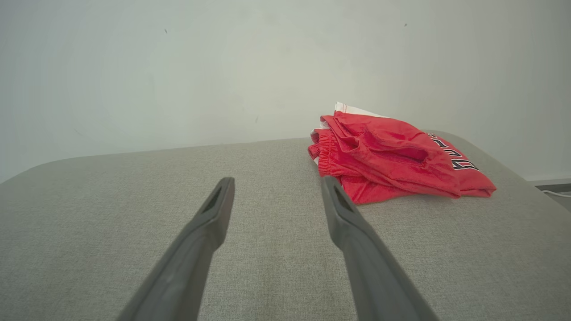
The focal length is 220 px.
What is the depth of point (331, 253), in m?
0.210
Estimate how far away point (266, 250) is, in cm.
21.8
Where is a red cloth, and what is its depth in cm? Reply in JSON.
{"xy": [389, 162], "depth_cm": 25.2}
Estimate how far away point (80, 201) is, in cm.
31.5
